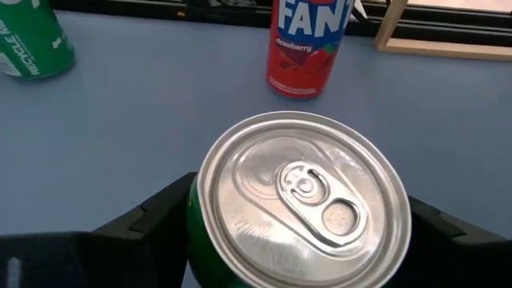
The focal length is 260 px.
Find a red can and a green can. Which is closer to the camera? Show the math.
Red can: pixel (310, 21), depth ≈ 19.6 cm
Green can: pixel (36, 47), depth ≈ 23.1 cm
Depths: 19.6 < 23.1
Answer: red can
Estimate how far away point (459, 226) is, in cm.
6.7
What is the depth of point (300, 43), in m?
0.212
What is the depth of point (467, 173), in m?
0.227
